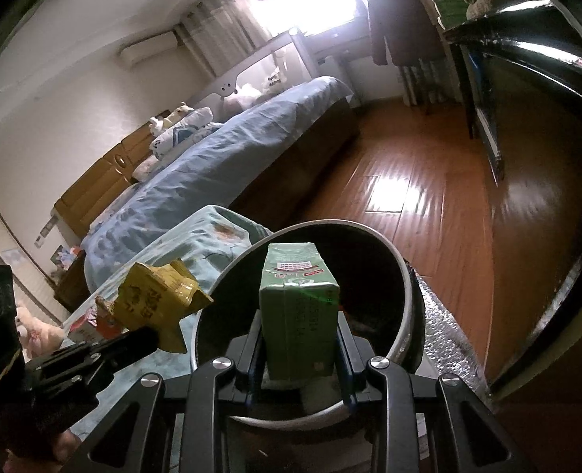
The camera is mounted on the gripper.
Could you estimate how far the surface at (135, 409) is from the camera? 0.049 metres
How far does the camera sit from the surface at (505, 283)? 0.294 metres
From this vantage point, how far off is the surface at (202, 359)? 0.187 metres
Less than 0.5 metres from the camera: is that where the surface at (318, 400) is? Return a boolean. True
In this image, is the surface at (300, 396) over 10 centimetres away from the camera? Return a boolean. True
